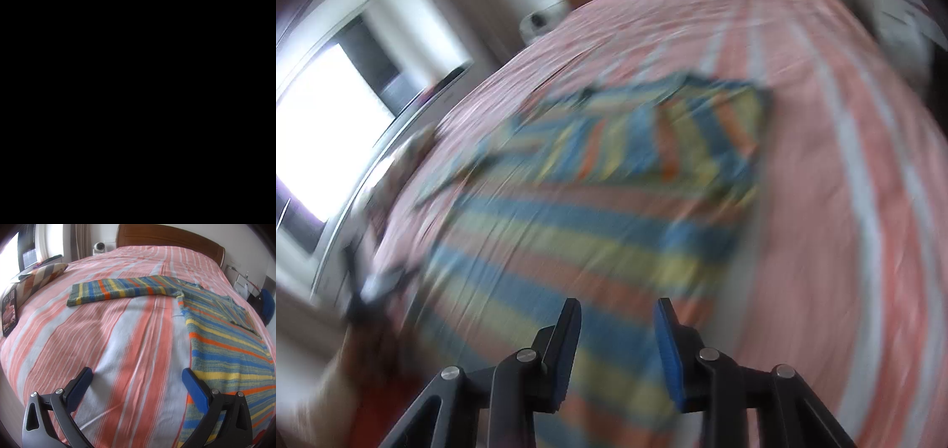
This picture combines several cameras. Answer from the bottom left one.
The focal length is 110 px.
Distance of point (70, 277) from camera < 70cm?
yes

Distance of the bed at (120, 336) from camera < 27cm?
yes

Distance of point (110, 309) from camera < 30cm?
yes

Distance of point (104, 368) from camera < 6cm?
no

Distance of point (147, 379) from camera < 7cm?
no

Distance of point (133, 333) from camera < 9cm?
no

